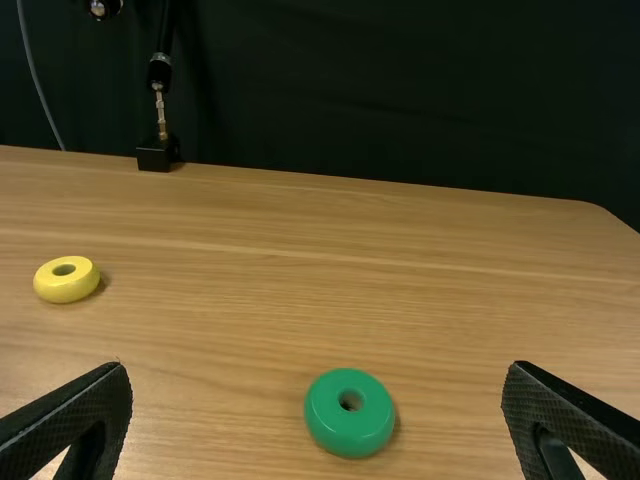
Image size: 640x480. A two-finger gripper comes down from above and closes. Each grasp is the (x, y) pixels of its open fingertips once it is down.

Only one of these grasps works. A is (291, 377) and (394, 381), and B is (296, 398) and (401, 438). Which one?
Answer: B

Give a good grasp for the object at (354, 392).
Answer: [[289, 401], [408, 436]]

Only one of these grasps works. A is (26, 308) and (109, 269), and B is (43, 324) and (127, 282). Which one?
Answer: A

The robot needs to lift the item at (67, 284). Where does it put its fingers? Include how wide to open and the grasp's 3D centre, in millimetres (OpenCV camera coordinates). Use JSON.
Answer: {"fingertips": [[21, 298], [113, 274]], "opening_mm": 70, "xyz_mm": [-212, 38, 335]}

